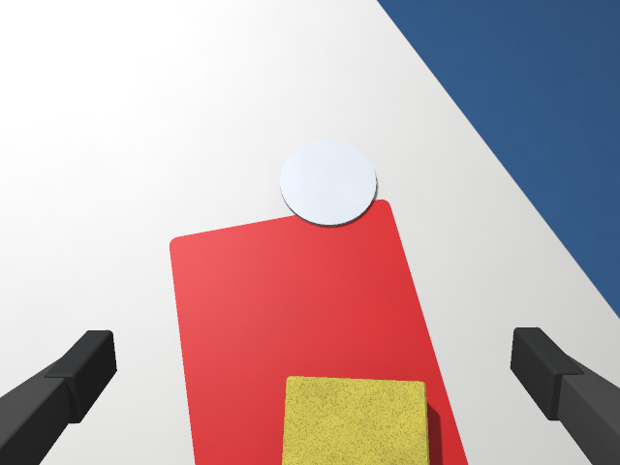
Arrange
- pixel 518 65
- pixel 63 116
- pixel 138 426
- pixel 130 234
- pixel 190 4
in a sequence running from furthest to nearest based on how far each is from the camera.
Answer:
pixel 518 65 → pixel 190 4 → pixel 63 116 → pixel 130 234 → pixel 138 426

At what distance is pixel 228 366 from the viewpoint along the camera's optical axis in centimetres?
44.9

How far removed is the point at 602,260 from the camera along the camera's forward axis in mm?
1286

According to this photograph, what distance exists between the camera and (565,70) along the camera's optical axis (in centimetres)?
151.1

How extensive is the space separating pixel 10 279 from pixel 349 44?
42.3 centimetres

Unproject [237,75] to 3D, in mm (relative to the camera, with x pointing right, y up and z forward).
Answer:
(-79, 172, 571)

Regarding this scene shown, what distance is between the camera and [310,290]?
0.477 m

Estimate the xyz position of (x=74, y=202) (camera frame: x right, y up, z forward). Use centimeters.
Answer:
(-22.9, 2.9, 50.8)

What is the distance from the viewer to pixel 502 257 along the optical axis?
49.5 centimetres

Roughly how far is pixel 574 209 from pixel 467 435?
1080 millimetres

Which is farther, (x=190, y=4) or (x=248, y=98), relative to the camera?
(x=190, y=4)

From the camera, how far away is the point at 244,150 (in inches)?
21.04

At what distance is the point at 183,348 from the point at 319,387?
12.8 cm

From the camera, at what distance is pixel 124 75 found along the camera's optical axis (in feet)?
1.864

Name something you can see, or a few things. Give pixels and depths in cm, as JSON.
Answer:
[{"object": "coaster", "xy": [327, 182], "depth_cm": 51.6}, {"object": "sponge", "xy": [355, 421], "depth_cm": 39.6}]

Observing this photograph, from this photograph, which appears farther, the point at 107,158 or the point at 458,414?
the point at 107,158

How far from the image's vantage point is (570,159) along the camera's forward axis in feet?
4.578

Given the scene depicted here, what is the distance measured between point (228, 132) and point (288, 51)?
0.123m
